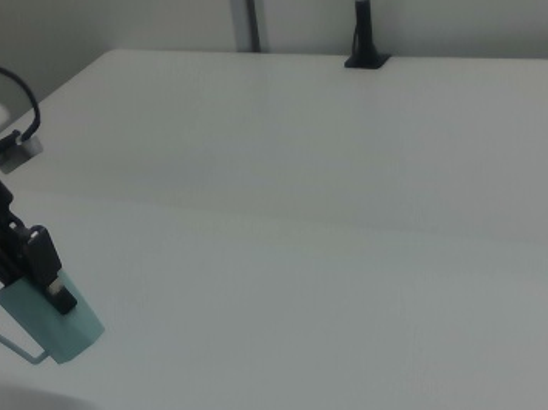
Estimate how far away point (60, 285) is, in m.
0.985
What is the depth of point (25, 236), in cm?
92.3
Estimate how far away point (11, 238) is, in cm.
94.4
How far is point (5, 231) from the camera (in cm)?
94.0
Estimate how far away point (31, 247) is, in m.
0.931
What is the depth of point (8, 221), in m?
0.943
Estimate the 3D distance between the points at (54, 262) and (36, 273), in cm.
2.2
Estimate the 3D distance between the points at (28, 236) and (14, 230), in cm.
2.3
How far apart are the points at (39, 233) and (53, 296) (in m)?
0.082
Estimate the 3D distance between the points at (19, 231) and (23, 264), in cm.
4.3
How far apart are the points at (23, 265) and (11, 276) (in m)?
0.048
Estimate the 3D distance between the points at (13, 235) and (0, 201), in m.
0.036
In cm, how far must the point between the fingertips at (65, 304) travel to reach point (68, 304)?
1.1
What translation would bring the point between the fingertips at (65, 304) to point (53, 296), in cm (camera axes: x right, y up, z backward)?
-1.0, 0.9, 1.8
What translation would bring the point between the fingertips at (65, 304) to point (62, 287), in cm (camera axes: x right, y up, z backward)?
0.0, 1.9, 1.8
